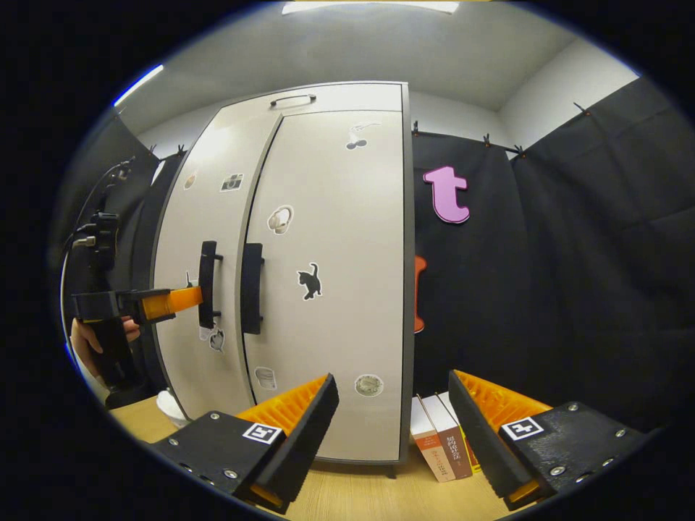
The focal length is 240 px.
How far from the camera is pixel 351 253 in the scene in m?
0.324

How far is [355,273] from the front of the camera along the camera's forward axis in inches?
12.56

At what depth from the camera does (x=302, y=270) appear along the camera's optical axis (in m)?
0.328

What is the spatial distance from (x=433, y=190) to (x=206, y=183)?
28.93 inches

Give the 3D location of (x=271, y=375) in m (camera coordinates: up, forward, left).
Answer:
(-0.202, 0.312, 0.129)

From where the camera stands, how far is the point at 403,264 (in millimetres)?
313

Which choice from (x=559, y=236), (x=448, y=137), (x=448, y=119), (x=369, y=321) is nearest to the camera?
(x=369, y=321)

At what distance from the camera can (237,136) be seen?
0.406 m

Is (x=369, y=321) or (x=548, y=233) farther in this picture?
(x=548, y=233)

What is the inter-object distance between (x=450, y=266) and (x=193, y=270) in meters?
0.726

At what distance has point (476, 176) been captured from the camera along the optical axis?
77.2 centimetres

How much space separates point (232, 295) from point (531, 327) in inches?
35.26

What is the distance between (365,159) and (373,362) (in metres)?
0.357

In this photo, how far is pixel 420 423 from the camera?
300 mm

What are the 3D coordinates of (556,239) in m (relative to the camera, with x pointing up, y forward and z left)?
(0.092, 0.547, -0.705)

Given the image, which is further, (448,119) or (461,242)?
(448,119)

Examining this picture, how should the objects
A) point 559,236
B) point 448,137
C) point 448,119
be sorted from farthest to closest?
1. point 448,119
2. point 448,137
3. point 559,236

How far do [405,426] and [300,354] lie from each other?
218mm

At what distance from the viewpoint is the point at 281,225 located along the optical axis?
0.344m

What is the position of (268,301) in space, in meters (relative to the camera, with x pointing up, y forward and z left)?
(-0.067, 0.328, 0.119)

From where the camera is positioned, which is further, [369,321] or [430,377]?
[430,377]

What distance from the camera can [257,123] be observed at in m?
0.409

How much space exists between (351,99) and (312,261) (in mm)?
410
